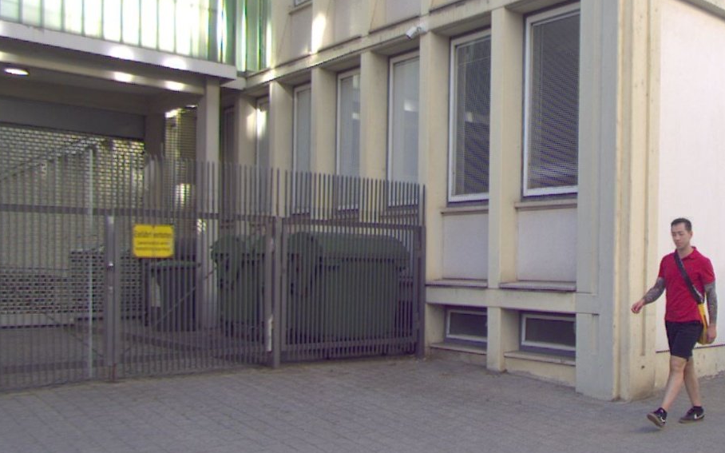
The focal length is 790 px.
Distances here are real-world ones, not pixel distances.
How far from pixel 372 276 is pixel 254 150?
18.3 ft

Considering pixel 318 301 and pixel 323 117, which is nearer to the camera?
pixel 318 301

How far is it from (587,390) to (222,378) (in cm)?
363

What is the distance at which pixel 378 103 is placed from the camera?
11.1 meters

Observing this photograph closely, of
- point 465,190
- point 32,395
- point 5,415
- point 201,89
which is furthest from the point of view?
point 201,89

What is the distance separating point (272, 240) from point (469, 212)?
250 cm

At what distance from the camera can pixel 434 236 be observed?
10001mm

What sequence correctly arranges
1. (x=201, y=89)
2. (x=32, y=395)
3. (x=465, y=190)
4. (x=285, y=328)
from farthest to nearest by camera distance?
1. (x=201, y=89)
2. (x=465, y=190)
3. (x=285, y=328)
4. (x=32, y=395)

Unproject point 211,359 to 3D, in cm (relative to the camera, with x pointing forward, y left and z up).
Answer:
(883, 162, -139)

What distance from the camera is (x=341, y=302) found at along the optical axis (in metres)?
9.16

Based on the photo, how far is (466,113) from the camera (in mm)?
12127

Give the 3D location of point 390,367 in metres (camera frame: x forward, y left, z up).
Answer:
(8.87, -0.32, -1.52)

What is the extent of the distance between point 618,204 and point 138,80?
8.01m

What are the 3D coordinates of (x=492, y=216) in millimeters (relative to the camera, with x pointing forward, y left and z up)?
(9021, -1503, 110)

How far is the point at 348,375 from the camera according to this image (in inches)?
325

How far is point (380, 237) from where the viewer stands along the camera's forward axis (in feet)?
31.9

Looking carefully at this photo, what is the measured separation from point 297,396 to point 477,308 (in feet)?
10.3

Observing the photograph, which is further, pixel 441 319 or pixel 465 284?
pixel 441 319

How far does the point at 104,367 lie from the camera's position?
7.54m

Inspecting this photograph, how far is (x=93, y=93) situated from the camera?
1475 centimetres

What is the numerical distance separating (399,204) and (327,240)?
1104 millimetres

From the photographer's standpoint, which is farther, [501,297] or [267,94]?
[267,94]

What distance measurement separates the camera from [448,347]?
9.70 m
